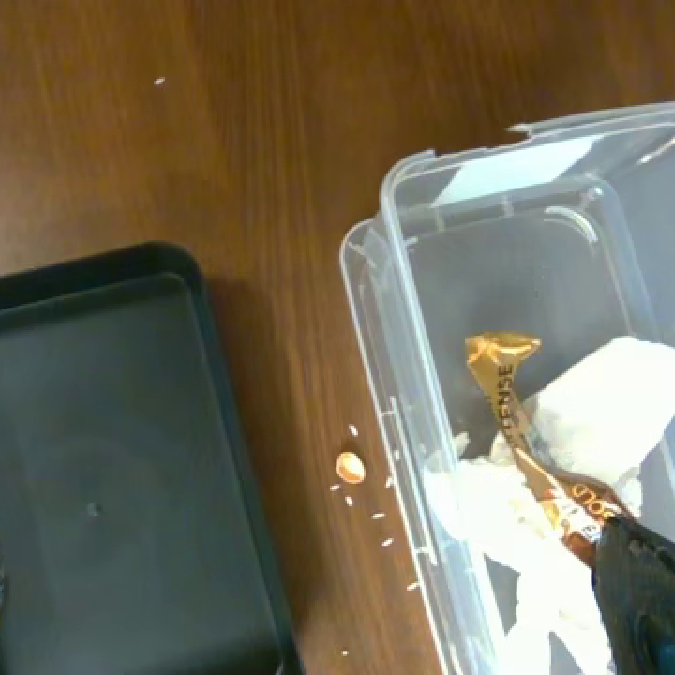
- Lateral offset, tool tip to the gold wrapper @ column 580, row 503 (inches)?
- 6.0 in right
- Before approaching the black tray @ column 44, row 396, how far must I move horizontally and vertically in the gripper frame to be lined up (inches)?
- 6.0 in left / 4.4 in down
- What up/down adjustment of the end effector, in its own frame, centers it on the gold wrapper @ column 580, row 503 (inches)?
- 6.2 in down
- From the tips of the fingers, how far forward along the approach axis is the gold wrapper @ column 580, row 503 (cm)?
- 19.1 cm
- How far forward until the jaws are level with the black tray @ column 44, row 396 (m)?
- 0.231 m
